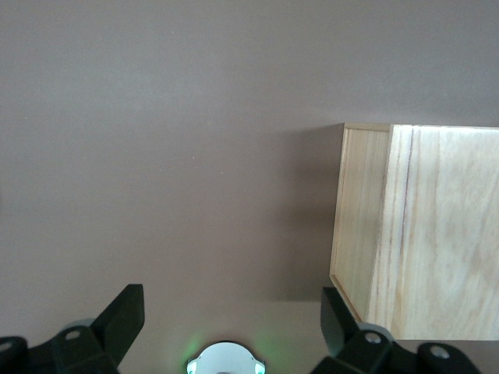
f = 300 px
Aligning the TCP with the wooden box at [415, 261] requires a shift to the right.
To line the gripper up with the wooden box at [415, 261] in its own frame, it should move 25.9 cm to the right and 7.2 cm down.
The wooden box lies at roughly 45.8 cm from the camera.
